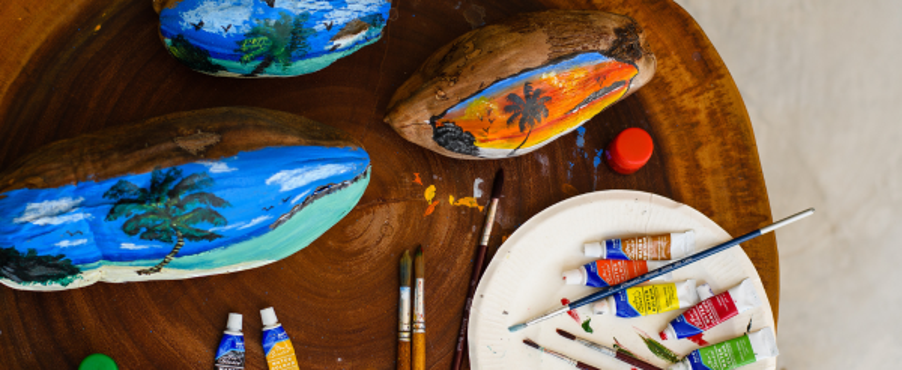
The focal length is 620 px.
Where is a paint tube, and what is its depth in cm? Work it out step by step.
Pixel: (644, 247)
Edges: (584, 251), (693, 244)
Size in pixels = sqrt((693 - 584)**2 + (251 - 244)**2) = 109 px
Actual size ~ 6.9 cm
Distance from the camera = focal length * actual size / size in pixels = 620 * 6.9 / 109 = 39.2 cm
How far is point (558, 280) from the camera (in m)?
0.391
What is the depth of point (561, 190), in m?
0.397
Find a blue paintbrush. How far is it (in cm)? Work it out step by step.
Pixel: (665, 271)
Edges: (508, 328), (812, 211)
Size in pixels = sqrt((812 - 508)**2 + (328 - 211)**2) = 326 px
Actual size ~ 20.1 cm
Distance from the camera = focal length * actual size / size in pixels = 620 * 20.1 / 326 = 38.2 cm
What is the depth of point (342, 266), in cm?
38.0
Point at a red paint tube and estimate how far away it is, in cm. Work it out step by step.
Pixel: (713, 312)
Edges: (662, 339), (756, 292)
Size in pixels = sqrt((756 - 662)**2 + (339 - 292)**2) = 105 px
Actual size ~ 6.6 cm
Distance from the camera = focal length * actual size / size in pixels = 620 * 6.6 / 105 = 39.0 cm
